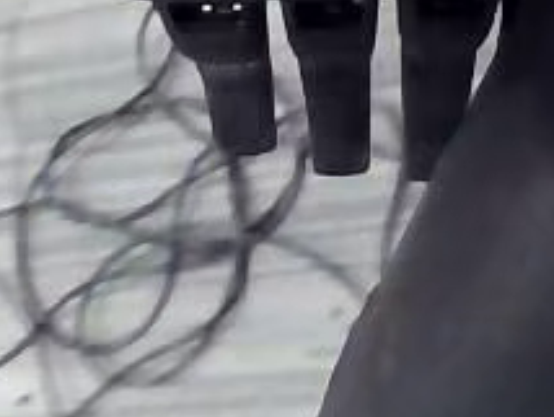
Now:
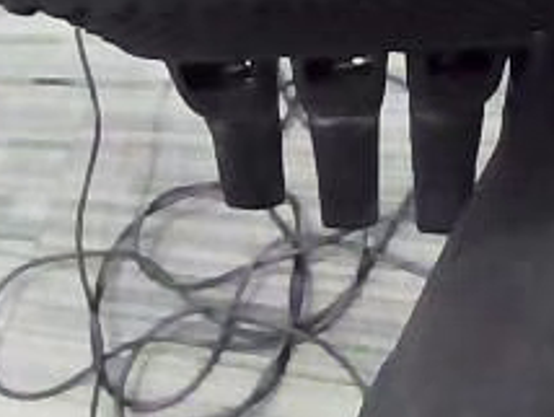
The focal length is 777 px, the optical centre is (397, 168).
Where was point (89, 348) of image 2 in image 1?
[30, 308]
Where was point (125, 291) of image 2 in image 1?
[53, 242]
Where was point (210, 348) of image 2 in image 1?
[163, 273]
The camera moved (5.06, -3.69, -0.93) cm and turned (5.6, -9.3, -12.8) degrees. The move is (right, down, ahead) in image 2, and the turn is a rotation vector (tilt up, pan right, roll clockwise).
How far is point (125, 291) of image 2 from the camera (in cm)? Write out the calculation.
In image 1: (53, 242)
Lens distortion: small
Without the rotation = (53, 242) rotated by (-5.6, 9.3, 12.8) degrees = (176, 251)
Shift in x = 176 - 125 = 51 px
Pixels from centre = 176 - 397 = -221 px
Depth = (focal length · move right - pixels from centre · move ahead) / shift = (777 · 5.06 - (-221) · (-0.93)) / 51 = (3931.62 - 205.53) / 51 = 3726.09 / 51 = 73.1 cm
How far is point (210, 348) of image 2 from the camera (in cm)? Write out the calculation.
In image 1: (163, 273)
Lens distortion: small
Without the rotation = (163, 273) rotated by (-5.6, 9.3, 12.8) degrees = (267, 306)
Shift in x = 267 - 210 = 57 px
Pixels from centre = 267 - 397 = -130 px
Depth = (focal length · move right - pixels from centre · move ahead) / shift = (777 · 5.06 - (-130) · (-0.93)) / 57 = (3931.62 - 120.9) / 57 = 3810.72 / 57 = 66.9 cm
